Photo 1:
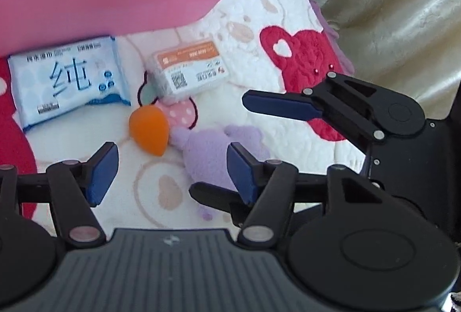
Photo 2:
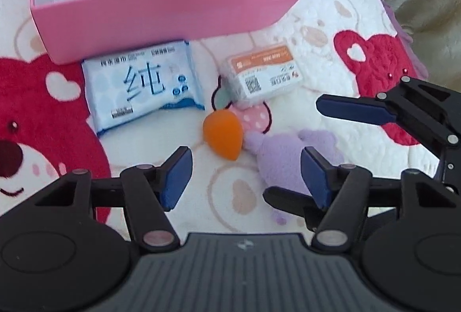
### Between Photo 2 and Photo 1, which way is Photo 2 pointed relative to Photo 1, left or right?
left

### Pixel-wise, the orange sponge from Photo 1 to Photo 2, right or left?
right

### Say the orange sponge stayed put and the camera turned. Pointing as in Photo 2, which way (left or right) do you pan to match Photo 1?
right

